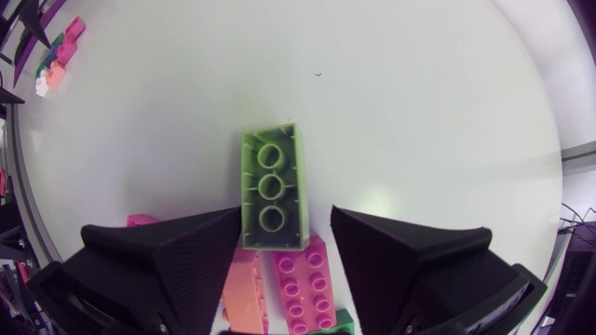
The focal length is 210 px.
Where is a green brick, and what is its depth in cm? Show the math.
Location: (272, 187)
Edges: (273, 128), (275, 251)
Apparent size = sqrt((275 - 273)^2 + (251 - 128)^2) = 123 px
Actual size ≈ 6.5 cm
Depth = focal length * actual size / apparent size = 210 * 6.5 / 123 = 11.1 cm
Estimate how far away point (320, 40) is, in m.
0.150
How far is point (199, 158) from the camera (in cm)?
13.3
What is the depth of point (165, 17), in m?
0.150
